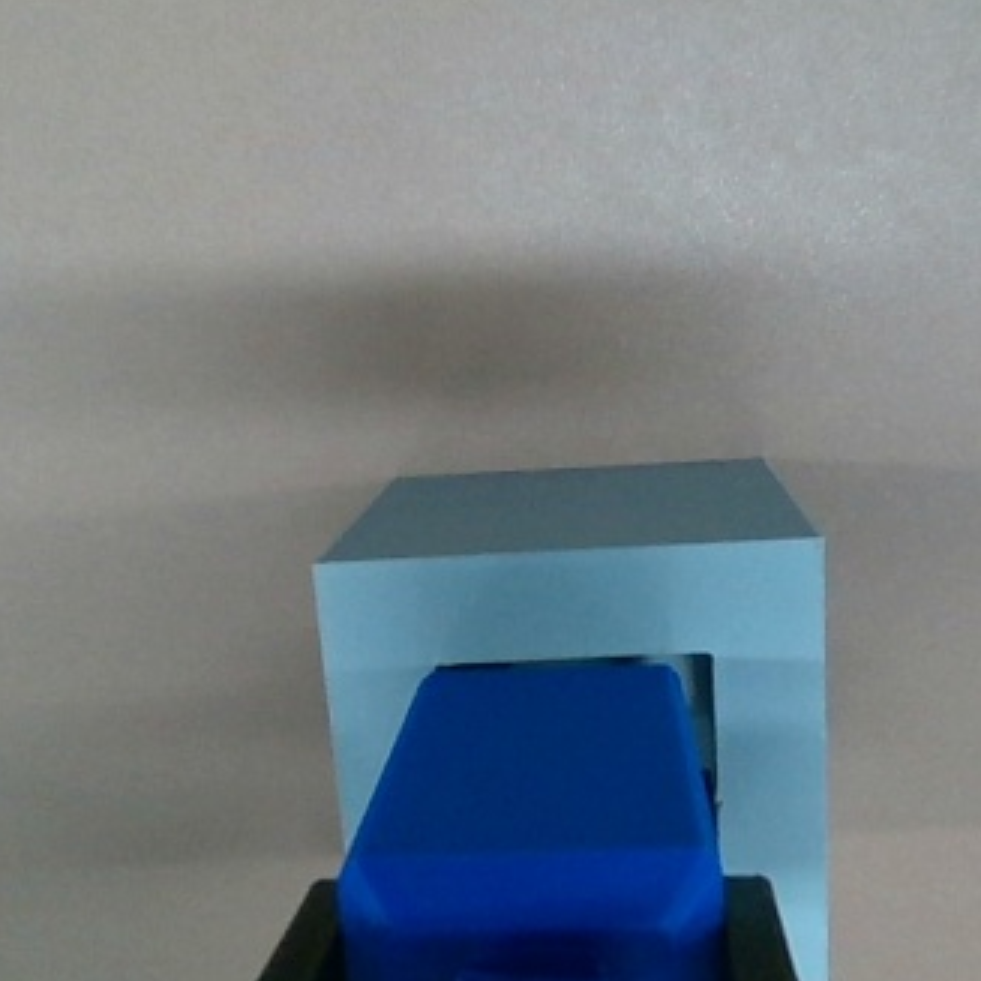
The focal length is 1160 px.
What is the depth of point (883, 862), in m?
0.305
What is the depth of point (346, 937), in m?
0.135
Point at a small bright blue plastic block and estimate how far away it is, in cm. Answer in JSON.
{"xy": [532, 874], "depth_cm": 13.6}
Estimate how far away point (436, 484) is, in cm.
27.1
